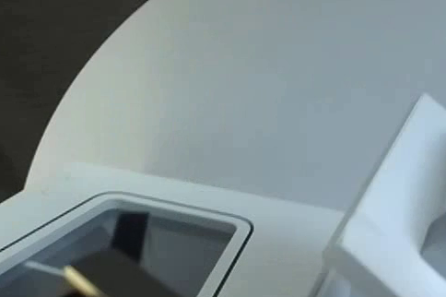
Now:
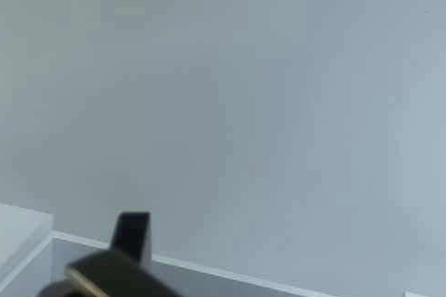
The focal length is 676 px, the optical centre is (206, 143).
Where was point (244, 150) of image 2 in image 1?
out of view
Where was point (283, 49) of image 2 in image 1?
out of view
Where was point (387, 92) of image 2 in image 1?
out of view
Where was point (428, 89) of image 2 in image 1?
out of view
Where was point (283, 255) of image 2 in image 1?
out of view
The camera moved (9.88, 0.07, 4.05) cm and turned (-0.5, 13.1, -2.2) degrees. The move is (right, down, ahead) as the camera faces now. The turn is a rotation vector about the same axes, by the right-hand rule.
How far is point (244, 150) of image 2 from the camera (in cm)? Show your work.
Match in image 1: out of view, so can't triangulate
Depth: about 50.4 cm
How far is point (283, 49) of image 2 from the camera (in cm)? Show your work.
Match in image 1: out of view, so can't triangulate
Depth: about 47.5 cm
